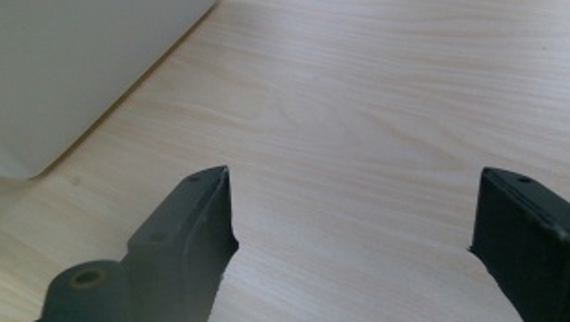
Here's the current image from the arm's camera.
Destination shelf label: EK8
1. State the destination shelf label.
EK8
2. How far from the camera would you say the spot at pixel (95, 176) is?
Somewhere near 255 mm.
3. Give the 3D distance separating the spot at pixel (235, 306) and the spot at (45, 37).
About 184 mm apart.
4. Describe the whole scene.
A pale surface with a wood-grain pattern fills most of the view. Dark gripper parts reach in from the bottom left and right, and part of a plain whitish-grey object with a rounded corner sits at the upper left. The area between the gripper parts is empty.
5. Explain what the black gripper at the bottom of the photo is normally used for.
It is normally used for grasping and holding objects.
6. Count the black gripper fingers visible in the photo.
There are two black gripper fingers.
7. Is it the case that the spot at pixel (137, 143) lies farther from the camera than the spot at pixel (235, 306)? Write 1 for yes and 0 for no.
1
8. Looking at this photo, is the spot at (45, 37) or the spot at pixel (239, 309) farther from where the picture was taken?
The spot at (45, 37), by depth.
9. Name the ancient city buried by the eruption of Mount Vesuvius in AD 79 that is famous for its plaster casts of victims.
Pompeii
